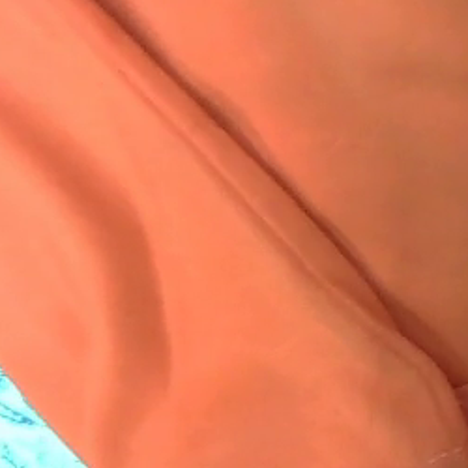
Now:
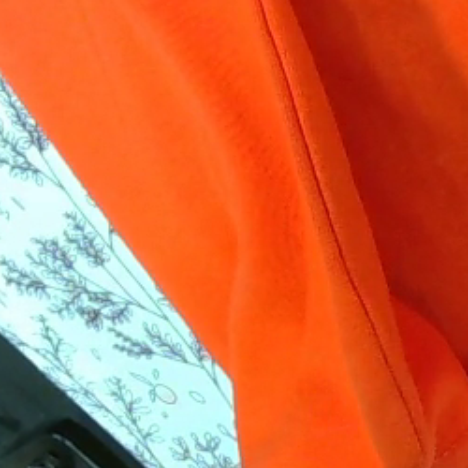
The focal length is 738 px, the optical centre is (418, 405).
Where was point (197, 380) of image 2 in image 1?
hidden
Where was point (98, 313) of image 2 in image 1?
out of view
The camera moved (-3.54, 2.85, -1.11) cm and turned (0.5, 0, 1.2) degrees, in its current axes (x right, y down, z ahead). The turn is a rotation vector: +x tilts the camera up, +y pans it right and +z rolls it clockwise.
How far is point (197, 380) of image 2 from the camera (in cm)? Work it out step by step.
In image 1: hidden, so can't triangulate
Estimated depth ≈ 25.3 cm
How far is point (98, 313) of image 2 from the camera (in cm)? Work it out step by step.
In image 1: out of view, so can't triangulate
Estimated depth ≈ 24.6 cm
